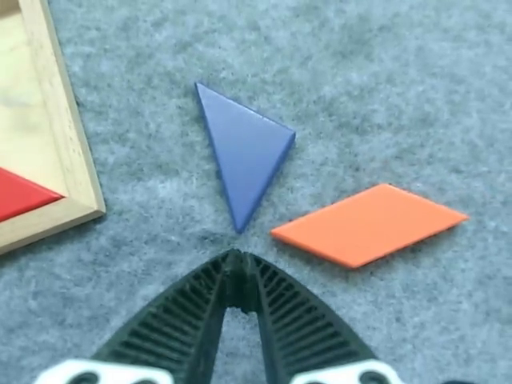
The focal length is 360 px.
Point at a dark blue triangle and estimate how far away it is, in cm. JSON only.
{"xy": [245, 153], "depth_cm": 14.9}
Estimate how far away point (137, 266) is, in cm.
14.6
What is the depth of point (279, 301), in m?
0.103
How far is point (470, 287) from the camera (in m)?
0.146
